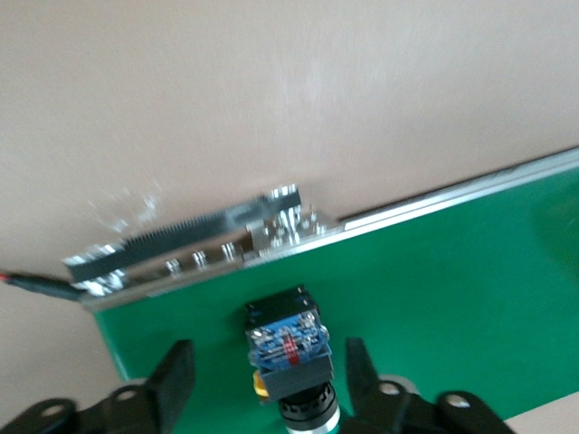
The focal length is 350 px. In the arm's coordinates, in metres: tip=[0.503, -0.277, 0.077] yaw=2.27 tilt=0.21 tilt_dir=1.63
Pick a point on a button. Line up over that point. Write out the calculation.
Button: at (290, 348)
Where the gripper would land: (270, 353)
Offset right in the image ≈ 0.009 m
Offset up in the image ≈ 0.004 m
Image right, in the arm's axes = (cos(yaw), sin(yaw)) = (cos(2.27), sin(2.27)) = (-0.644, 0.765)
Image up, in the arm's axes = (-sin(yaw), cos(yaw)) = (-0.765, -0.644)
Move = offset right × image right + offset up × image up = 0.009 × (-0.644, 0.765) + 0.004 × (-0.765, -0.644) = (-0.009, 0.004) m
New position = tip + move = (0.503, -0.277) + (-0.009, 0.004) = (0.494, -0.273) m
Distance to move = √((-0.009)² + 0.004²) = 0.010 m
Already lined up (within 0.02 m)? 0.010 < 0.02, so yes
